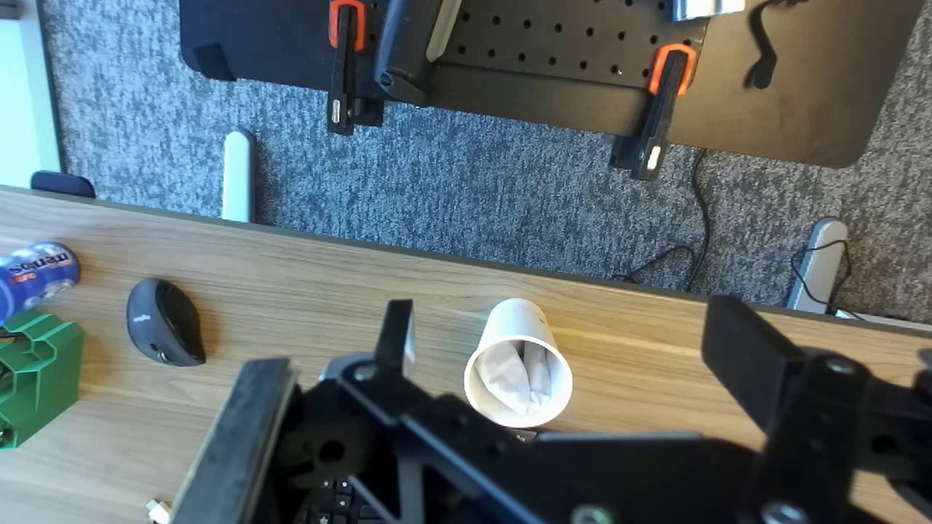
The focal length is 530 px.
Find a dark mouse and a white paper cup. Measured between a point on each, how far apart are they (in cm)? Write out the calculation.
Dark mouse: pixel (163, 319), depth ≈ 54.5 cm
White paper cup: pixel (515, 322), depth ≈ 47.2 cm
Offset across the image ≈ 35.2 cm
Depth offset = 54.5 - 47.2 = 7.3 cm
Total distance = √(offset across the image² + depth offset²) = √(35.2² + 7.3²) = 35.9 cm
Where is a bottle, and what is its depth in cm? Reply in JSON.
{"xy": [40, 271], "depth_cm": 53.6}
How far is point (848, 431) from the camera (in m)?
0.09
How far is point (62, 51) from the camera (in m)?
1.25
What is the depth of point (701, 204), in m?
1.19
